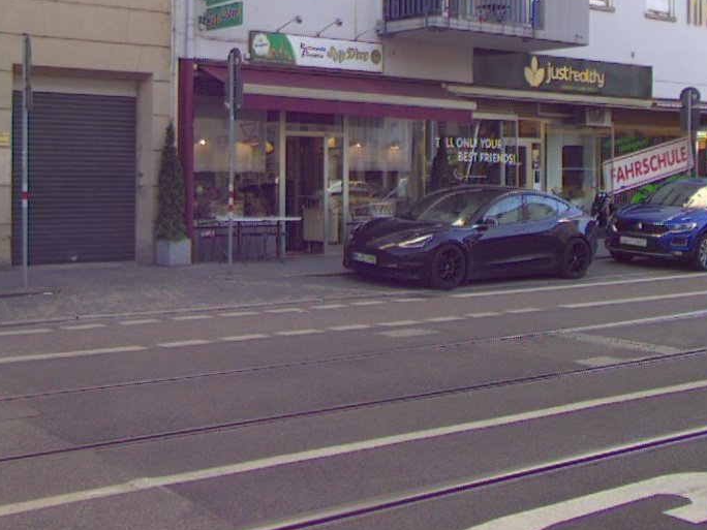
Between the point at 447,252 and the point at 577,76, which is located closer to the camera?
the point at 447,252

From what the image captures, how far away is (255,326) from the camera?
9900 mm

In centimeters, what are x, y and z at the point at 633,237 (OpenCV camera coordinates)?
(492, -53, 1913)

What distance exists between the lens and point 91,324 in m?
10.1

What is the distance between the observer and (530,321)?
10.5 m

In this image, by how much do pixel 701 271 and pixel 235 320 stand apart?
9183 mm

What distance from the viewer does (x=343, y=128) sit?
19.6m

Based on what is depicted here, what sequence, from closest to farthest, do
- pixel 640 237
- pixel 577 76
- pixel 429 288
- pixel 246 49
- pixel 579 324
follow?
pixel 579 324 → pixel 429 288 → pixel 246 49 → pixel 640 237 → pixel 577 76

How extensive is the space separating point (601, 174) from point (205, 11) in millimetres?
13262

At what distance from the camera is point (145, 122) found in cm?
1600

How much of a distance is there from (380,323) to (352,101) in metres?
8.15

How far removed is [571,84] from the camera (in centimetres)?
2320

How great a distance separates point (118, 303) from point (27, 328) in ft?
6.63

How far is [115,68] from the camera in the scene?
15779 mm

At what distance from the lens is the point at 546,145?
83.1 feet

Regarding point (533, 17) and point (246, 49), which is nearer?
point (246, 49)

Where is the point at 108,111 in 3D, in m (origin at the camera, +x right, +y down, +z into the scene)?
(-3.95, -2.36, 15.90)

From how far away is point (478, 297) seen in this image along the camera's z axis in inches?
509

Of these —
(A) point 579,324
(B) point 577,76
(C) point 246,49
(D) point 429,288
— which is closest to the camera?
(A) point 579,324

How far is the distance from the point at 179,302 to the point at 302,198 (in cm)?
799

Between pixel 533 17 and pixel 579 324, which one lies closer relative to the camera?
pixel 579 324

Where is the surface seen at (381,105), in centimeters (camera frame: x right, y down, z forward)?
(48, -272, 1817)

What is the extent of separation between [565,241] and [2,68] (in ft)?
30.5
